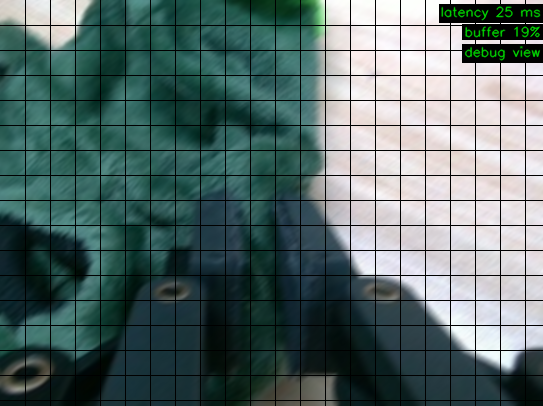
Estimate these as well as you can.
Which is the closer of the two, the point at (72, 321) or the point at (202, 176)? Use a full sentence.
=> Of the point at (72, 321) and the point at (202, 176), the lower depth value goes to the point at (72, 321).
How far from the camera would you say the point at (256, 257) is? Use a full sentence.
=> The point at (256, 257) lies at roughly 9.2 cm from the camera.
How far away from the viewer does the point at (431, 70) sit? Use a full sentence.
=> The depth of the point at (431, 70) is 14.7 cm.
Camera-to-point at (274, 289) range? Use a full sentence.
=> The estimated depth of the point at (274, 289) from the camera is 9.1 cm.
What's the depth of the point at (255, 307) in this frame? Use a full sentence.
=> Along the camera's viewing axis, the point at (255, 307) is 8.8 cm out.
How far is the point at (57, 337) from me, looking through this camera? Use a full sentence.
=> The distance from the camera to the point at (57, 337) comes out to 7.8 cm.
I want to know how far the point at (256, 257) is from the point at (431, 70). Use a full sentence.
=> Going straight from the point at (256, 257) to the point at (431, 70) covers 9.6 cm.
